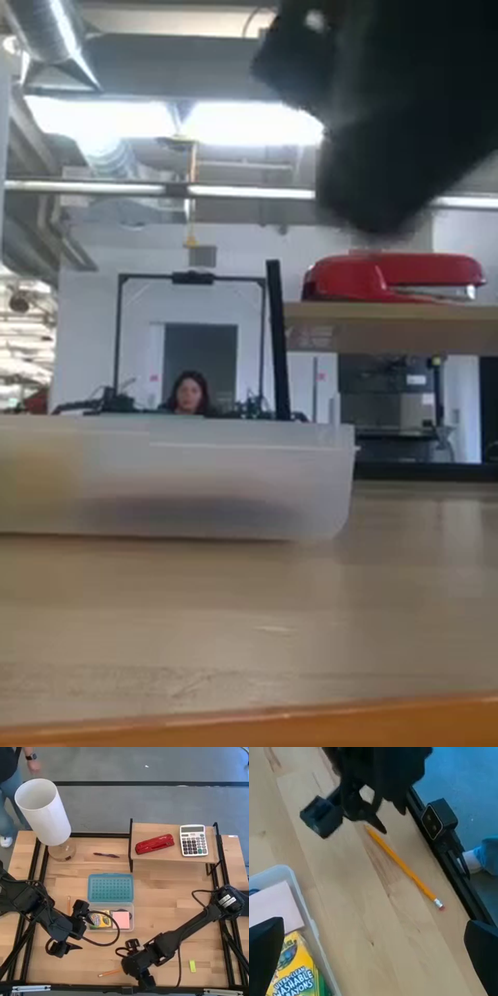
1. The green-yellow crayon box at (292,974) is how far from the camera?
roughly 12.4 inches
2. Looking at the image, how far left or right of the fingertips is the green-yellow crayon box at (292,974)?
3.4 inches to the left
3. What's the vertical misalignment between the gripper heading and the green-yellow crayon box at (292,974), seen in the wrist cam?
6.1 inches down
